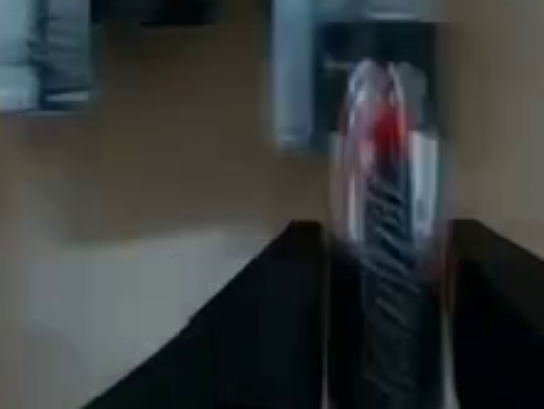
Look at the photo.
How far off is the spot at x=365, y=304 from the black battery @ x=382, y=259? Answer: About 0.005 m.
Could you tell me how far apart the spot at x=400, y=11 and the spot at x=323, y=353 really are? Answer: Somewhere around 0.052 m.
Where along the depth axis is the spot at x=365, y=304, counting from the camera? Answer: It's about 0.094 m away.
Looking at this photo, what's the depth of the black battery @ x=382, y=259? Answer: The camera is 0.094 m from the black battery @ x=382, y=259.
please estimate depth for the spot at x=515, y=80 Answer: 0.126 m.
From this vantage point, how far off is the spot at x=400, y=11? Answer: Depth: 0.117 m.
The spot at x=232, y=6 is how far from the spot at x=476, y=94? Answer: Looks like 0.042 m.
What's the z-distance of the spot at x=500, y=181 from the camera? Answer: 0.132 m or so.
